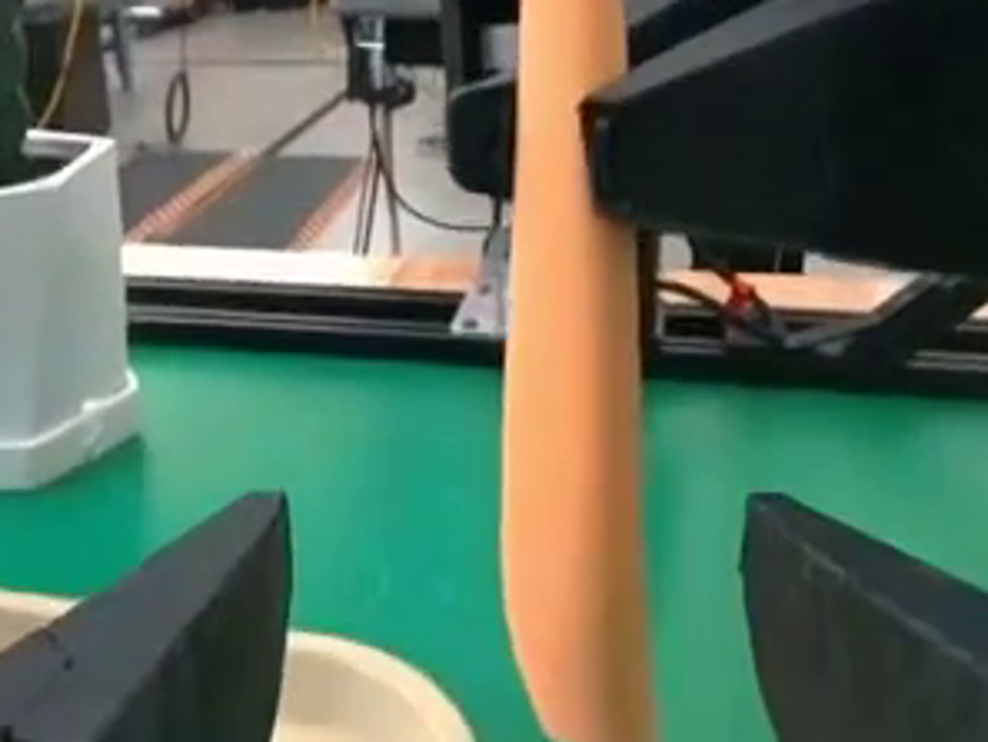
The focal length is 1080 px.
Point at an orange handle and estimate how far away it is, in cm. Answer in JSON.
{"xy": [567, 500], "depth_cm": 13.2}
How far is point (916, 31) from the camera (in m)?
0.13
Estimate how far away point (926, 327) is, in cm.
60.5
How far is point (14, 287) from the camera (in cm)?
48.9
